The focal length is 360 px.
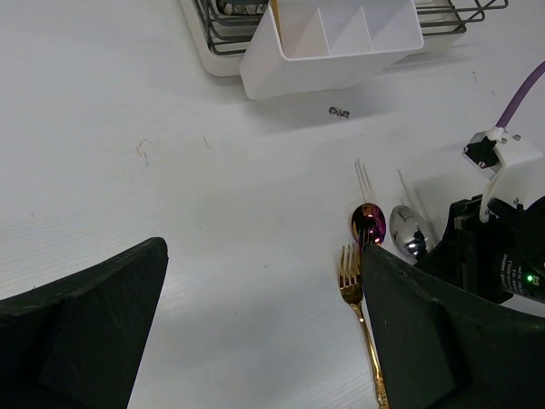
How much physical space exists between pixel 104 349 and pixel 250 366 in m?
0.257

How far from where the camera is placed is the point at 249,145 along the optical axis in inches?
15.63

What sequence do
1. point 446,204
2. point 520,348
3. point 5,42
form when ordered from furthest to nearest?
point 446,204 > point 5,42 > point 520,348

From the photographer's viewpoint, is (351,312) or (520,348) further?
(351,312)

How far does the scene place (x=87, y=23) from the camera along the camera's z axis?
1.264 ft

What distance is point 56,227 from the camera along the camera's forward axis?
316mm

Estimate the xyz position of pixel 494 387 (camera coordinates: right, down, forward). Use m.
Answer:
(0.038, 0.031, 0.060)

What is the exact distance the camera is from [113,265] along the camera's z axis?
109mm

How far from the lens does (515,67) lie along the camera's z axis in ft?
1.921

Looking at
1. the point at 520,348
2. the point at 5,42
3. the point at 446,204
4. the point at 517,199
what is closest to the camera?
the point at 520,348

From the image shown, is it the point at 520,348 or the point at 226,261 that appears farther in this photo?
the point at 226,261

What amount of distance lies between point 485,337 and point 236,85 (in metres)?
0.398

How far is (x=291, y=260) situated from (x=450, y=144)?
0.291 m

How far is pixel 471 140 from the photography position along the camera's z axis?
1.003 feet

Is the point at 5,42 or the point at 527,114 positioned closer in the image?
the point at 5,42

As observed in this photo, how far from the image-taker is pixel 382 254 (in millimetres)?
124

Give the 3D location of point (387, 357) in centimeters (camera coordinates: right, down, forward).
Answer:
(3.7, 4.9, 11.3)

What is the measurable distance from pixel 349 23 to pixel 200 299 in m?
0.291

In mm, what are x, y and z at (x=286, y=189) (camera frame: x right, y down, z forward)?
(15, -16, 394)

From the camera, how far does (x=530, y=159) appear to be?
0.285 meters

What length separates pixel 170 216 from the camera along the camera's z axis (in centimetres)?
34.8

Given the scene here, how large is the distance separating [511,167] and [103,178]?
0.359 metres

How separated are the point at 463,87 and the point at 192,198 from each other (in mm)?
442
